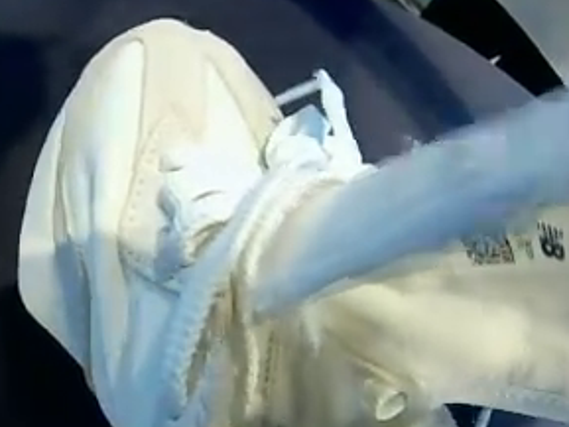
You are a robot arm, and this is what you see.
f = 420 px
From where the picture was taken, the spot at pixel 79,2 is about 9.3 in away.
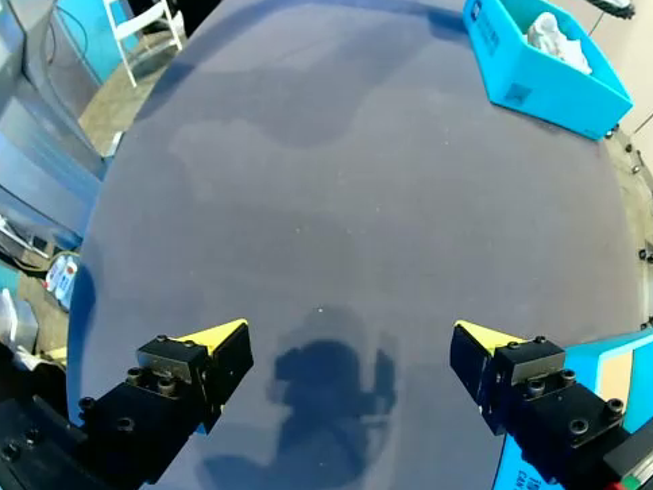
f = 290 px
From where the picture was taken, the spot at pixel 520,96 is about 13.9 in away.
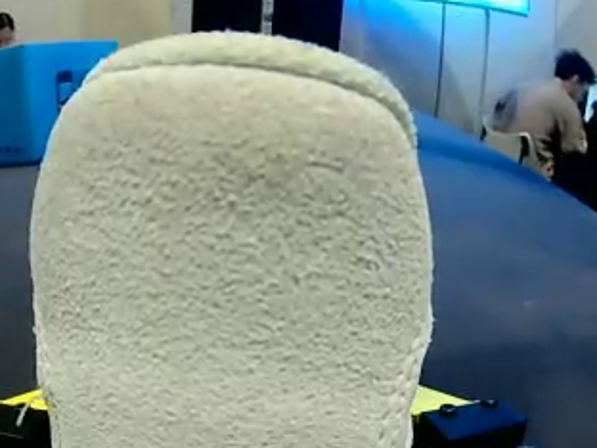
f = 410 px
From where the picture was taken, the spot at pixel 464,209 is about 13.7 in away.
